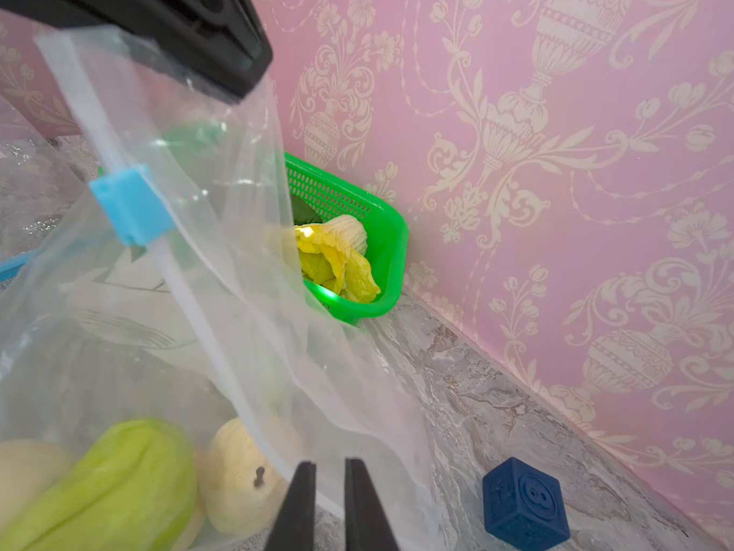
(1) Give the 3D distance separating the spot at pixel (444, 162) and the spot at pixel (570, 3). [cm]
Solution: 20.6 centimetres
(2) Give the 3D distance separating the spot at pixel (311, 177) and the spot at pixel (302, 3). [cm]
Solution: 27.1 centimetres
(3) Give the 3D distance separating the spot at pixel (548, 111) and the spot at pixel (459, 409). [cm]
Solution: 36.0 centimetres
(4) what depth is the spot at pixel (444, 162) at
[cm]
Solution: 55.0 centimetres
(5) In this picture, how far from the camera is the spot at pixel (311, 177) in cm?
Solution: 58.1 centimetres
